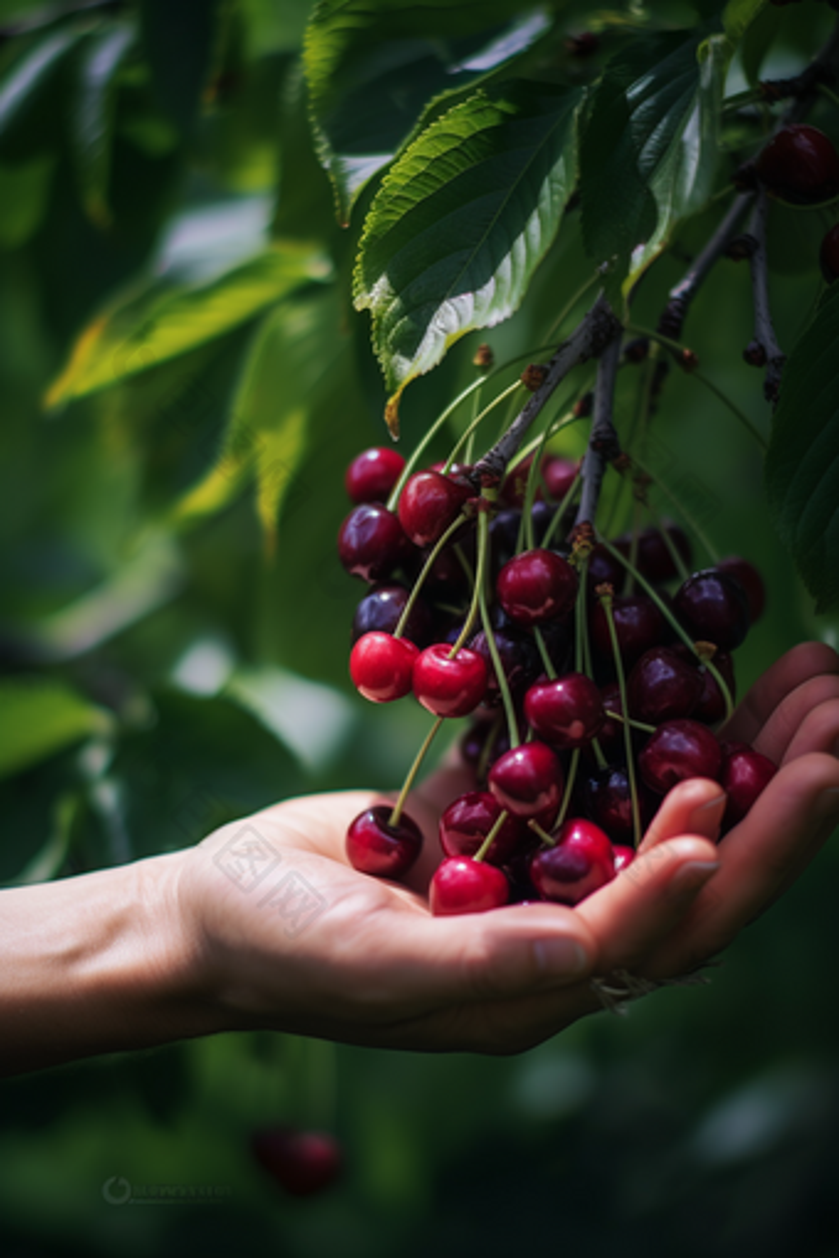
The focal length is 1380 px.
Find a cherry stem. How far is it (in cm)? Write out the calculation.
Pixel: (628, 728)
Endpoints: (608, 595), (637, 844)
Span in pixels = √((637 − 608)² + (844 − 595)²) = 251 px
True span ≈ 6.7 cm
Depth = focal length × true span ÷ span in pixels = 1380 × 6.7 ÷ 251 = 36.8 cm
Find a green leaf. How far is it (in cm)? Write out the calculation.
Pixel: (465, 225)
Endpoints: (388, 423), (546, 87)
Span in pixels = √((546 − 388)² + (423 − 87)²) = 371 px
True span ≈ 9.1 cm
Depth = focal length × true span ÷ span in pixels = 1380 × 9.1 ÷ 371 = 33.8 cm
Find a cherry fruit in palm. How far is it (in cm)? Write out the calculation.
Pixel: (573, 864)
Endpoints: (541, 896), (603, 834)
Span in pixels = √((603 − 541)² + (896 − 834)²) = 88 px
True span ≈ 2.2 cm
Depth = focal length × true span ÷ span in pixels = 1380 × 2.2 ÷ 88 = 34.5 cm
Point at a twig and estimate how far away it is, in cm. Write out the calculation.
Pixel: (558, 368)
Endpoints: (475, 484), (608, 304)
Span in pixels = √((608 − 475)² + (484 − 304)²) = 224 px
True span ≈ 5.8 cm
Depth = focal length × true span ÷ span in pixels = 1380 × 5.8 ÷ 224 = 35.7 cm
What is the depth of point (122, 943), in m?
0.42
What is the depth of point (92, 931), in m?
0.43
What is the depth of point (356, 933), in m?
0.34
